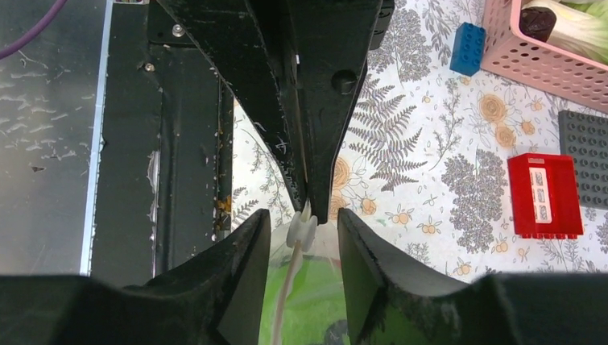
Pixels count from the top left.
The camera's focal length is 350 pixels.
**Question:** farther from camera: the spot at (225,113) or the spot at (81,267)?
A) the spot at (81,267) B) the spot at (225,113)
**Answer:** B

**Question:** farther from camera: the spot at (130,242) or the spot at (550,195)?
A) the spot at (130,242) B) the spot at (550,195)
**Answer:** B

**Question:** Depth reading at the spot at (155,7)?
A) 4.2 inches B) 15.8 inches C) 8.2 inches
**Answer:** B

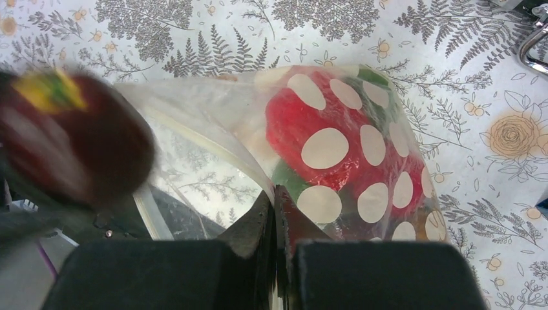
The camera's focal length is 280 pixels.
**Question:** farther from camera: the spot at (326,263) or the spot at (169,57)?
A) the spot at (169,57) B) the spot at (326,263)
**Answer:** A

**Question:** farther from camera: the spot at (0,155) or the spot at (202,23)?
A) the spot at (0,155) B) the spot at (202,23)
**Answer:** B

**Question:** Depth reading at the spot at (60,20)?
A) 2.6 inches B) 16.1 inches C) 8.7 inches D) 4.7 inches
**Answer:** B

